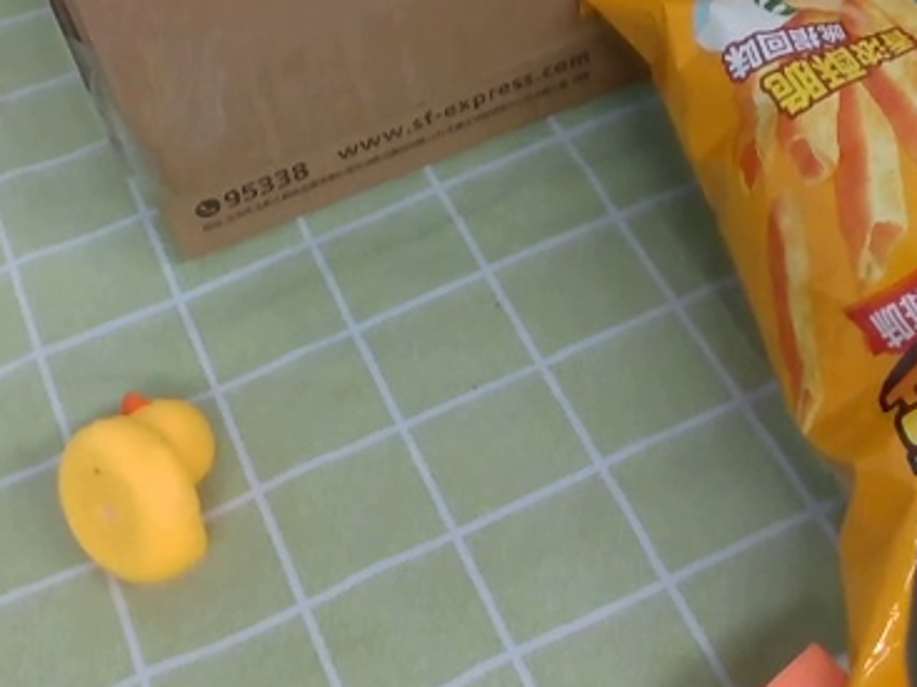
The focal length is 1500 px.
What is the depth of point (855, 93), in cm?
41.9
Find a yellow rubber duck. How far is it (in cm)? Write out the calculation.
Position in the image: (136, 465)
Endpoints: (126, 580), (142, 396)
Apparent size = √((142 − 126)² + (580 − 396)²) = 185 px
True size ≈ 5.3 cm
Distance = focal length × true size / apparent size = 1500 × 5.3 / 185 = 43.0 cm
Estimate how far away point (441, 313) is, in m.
0.49
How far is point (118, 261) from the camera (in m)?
0.52
